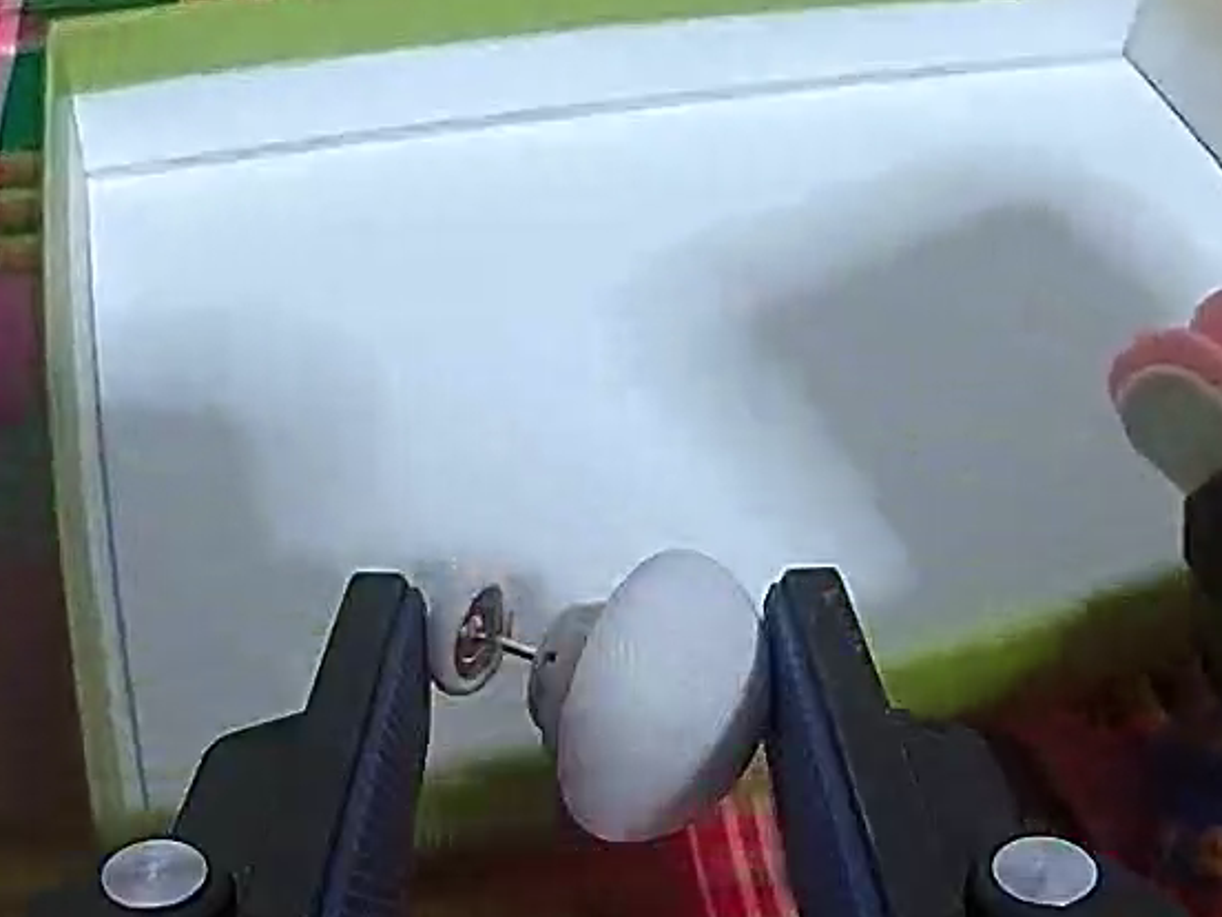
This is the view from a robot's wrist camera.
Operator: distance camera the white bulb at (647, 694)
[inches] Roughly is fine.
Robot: 4 inches
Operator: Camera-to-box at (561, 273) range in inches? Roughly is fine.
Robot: 9 inches
